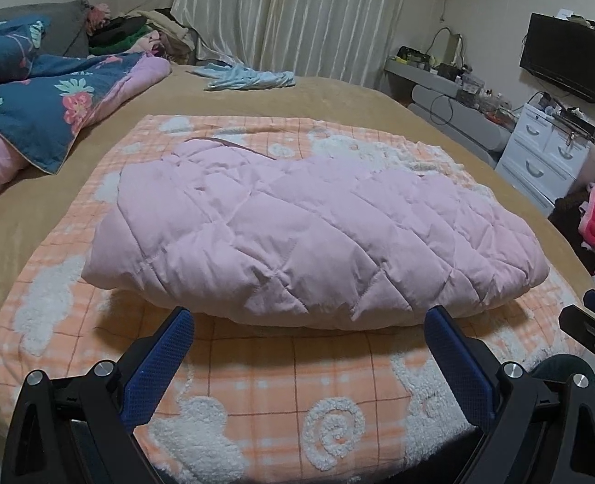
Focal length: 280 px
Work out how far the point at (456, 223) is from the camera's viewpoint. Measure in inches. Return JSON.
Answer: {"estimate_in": 13.4}
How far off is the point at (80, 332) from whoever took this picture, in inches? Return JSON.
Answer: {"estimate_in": 8.8}
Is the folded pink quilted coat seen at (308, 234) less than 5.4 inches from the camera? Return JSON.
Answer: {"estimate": false}
